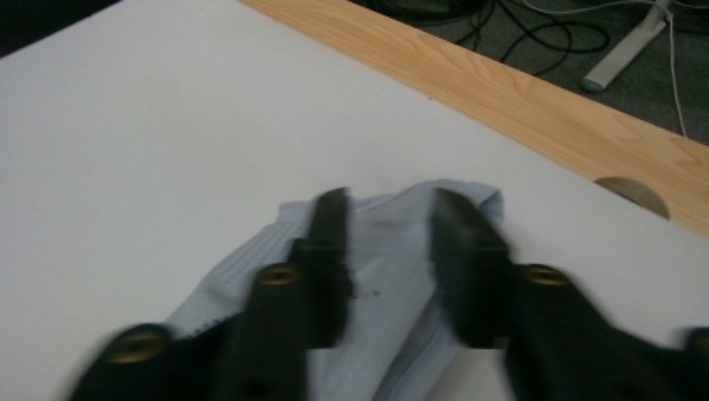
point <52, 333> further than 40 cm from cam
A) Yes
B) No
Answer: B)
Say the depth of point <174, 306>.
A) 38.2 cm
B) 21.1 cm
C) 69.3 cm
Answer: B)
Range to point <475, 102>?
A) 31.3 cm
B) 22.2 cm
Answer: A)
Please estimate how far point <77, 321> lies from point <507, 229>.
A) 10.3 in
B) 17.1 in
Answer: A)
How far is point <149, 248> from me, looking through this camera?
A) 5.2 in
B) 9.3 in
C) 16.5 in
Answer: B)
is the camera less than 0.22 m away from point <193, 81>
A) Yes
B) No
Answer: B)
